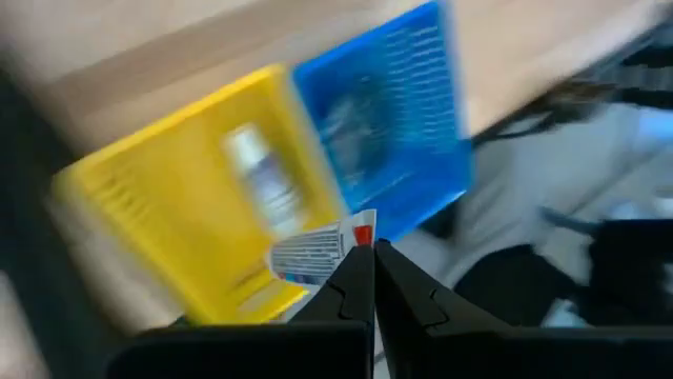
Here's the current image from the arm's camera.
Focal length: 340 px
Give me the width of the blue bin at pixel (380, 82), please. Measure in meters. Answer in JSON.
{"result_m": 0.105}

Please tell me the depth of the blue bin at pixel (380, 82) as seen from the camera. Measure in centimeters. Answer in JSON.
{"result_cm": 26.8}

